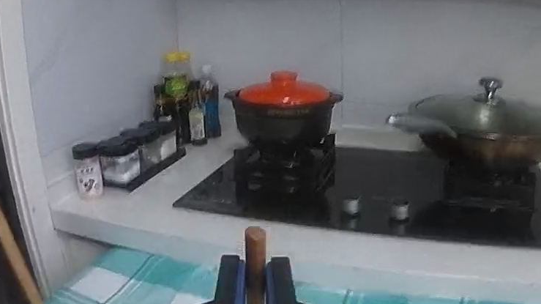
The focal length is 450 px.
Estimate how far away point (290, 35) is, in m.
1.139
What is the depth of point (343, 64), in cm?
111.4
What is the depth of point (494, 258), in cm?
59.5
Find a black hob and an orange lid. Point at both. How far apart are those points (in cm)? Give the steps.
Black hob: at (498, 218), depth: about 69.7 cm
Orange lid: at (290, 93), depth: about 87.0 cm
Offset across the image: about 42.3 cm
Depth offset = 87.0 - 69.7 = 17.3 cm
Total distance = sqrt(offset across the image^2 + depth offset^2) = sqrt(42.3^2 + 17.3^2) = 45.7 cm
